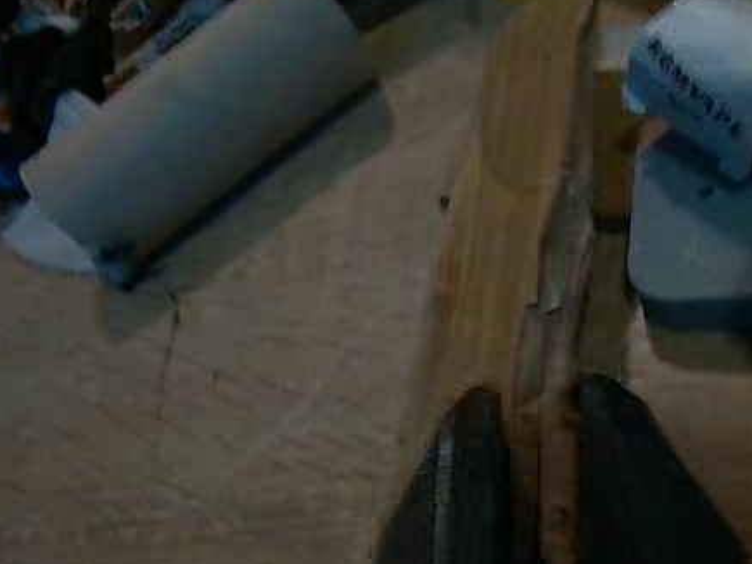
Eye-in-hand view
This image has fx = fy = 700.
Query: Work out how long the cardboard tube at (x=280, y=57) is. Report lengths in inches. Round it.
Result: 4 in or so.
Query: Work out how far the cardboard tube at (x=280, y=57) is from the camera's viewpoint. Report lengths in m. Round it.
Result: The depth is 0.22 m.
